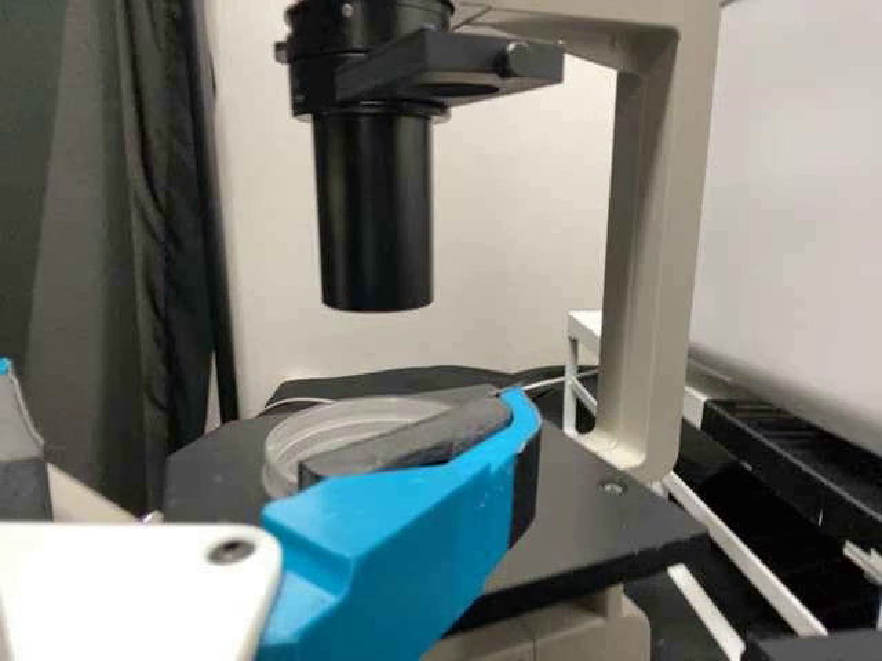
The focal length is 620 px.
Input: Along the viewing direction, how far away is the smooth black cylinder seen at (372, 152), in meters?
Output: 0.200 m
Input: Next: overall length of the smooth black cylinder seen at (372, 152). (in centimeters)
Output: 6.6 cm
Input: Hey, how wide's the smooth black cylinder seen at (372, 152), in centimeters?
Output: 3.9 cm
